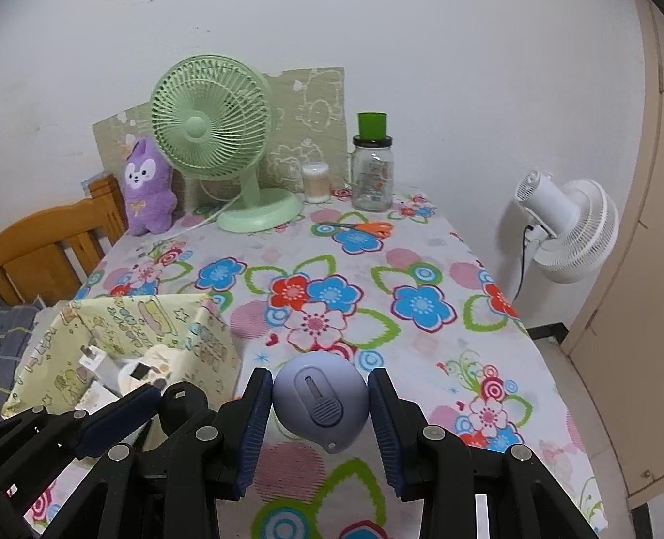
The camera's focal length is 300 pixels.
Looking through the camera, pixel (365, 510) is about 0.169 m away.
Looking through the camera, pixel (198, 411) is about 0.117 m away.
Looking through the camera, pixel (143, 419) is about 0.109 m away.
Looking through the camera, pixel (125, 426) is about 0.097 m away.
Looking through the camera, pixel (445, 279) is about 0.389 m away.
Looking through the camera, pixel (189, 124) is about 0.363 m away.
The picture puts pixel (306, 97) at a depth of 0.552 m.
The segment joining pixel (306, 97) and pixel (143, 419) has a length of 0.621 m.
